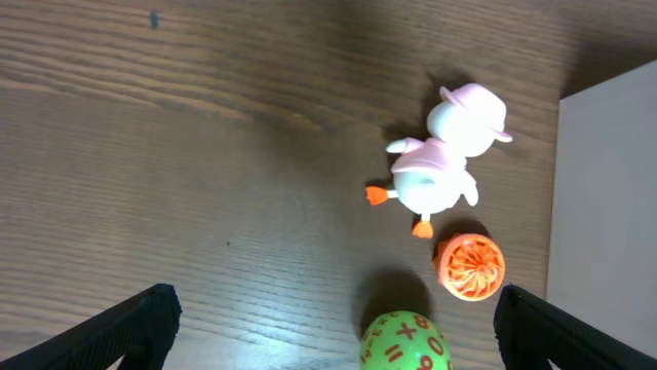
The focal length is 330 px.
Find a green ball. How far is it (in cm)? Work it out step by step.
Position in the image: (404, 344)
Opposite edges: (362, 340), (445, 340)
Apparent size = 445 - 362 = 83 px
Real size: about 5.7 cm
Depth = focal length * real size / apparent size = 330 * 5.7 / 83 = 22.7 cm
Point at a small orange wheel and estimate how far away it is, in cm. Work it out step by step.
Position in the image: (468, 261)
Opposite edges: (434, 267), (504, 267)
Apparent size = 504 - 434 = 70 px
Real size: about 5.4 cm
Depth = focal length * real size / apparent size = 330 * 5.4 / 70 = 25.5 cm
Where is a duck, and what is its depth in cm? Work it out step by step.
Position in the image: (432, 178)
Opposite edges: (408, 207), (491, 91)
Apparent size = sqrt((491 - 408)^2 + (207 - 91)^2) = 143 px
Real size: about 10.3 cm
Depth = focal length * real size / apparent size = 330 * 10.3 / 143 = 23.8 cm
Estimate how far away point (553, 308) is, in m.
0.077
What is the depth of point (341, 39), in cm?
28.7
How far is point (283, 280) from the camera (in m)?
0.273
